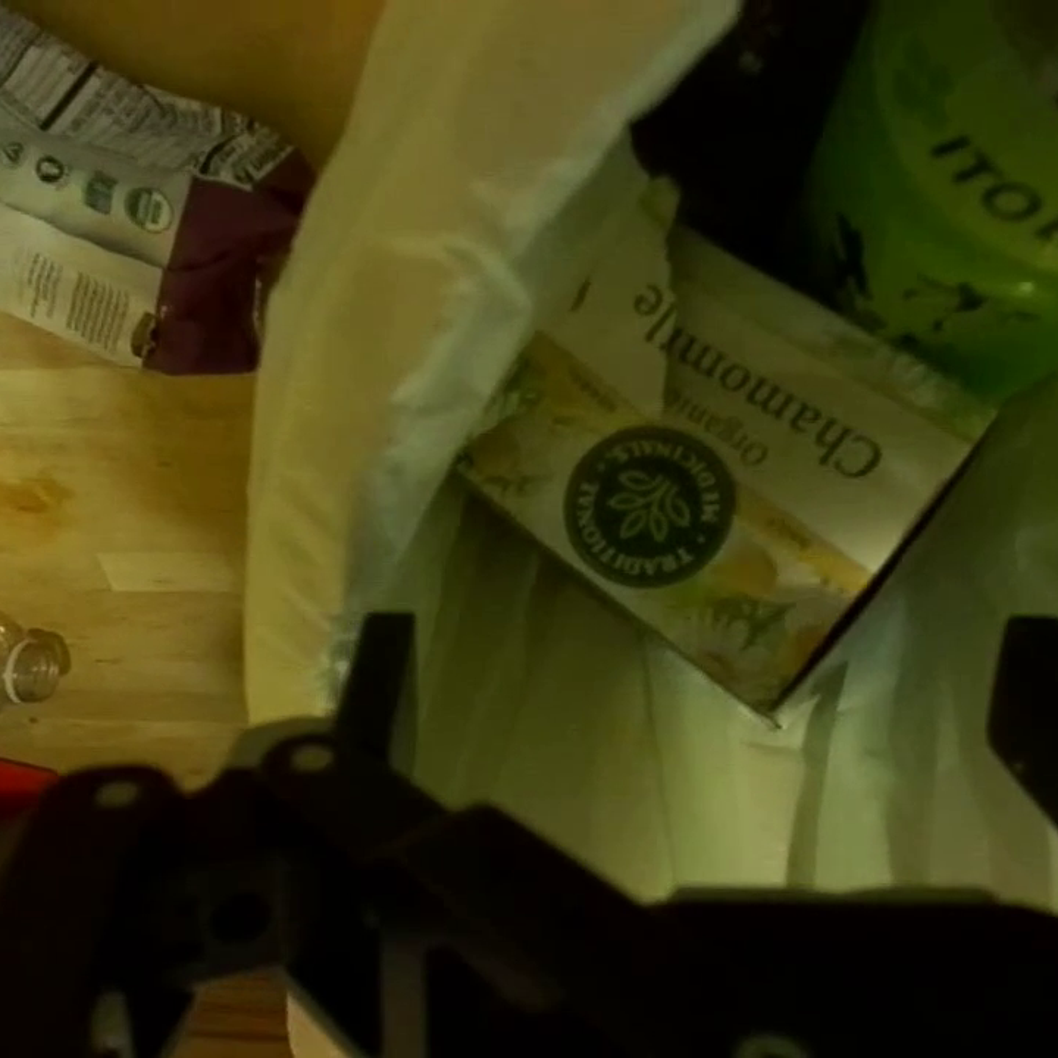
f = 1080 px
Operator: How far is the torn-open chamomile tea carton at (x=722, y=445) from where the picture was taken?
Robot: ~20.3 centimetres.
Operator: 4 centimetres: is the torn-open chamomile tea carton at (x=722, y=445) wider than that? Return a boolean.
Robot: True
